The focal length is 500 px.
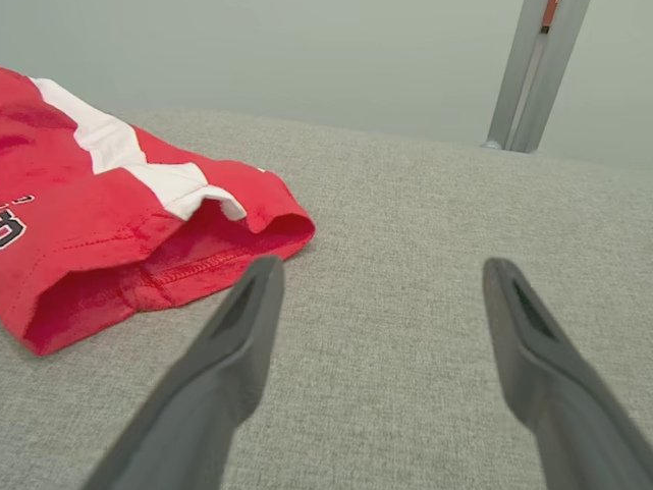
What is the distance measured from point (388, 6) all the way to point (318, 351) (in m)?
0.572

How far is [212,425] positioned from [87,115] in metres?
0.378

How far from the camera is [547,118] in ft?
2.314

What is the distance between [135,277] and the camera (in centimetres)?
23.5

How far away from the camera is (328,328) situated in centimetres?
23.3

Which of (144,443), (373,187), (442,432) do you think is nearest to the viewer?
(144,443)

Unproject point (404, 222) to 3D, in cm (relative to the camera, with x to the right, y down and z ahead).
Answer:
(4.9, -1.4, 30.4)

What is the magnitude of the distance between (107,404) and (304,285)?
101mm

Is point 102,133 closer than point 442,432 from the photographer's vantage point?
No

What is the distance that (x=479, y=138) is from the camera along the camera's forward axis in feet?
2.444

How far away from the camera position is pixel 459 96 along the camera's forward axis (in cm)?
71.2

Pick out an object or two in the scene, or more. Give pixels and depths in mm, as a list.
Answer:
- grey metal post (551, 18): 634 mm

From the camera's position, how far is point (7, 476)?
7.07 inches

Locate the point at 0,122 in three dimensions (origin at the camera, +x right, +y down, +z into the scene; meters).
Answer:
(-0.193, -0.073, 0.308)

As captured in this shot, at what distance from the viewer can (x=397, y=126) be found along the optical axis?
2.461 feet

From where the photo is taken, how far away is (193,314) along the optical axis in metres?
0.238

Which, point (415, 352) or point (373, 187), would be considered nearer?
point (415, 352)

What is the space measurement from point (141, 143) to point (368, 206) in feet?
0.565
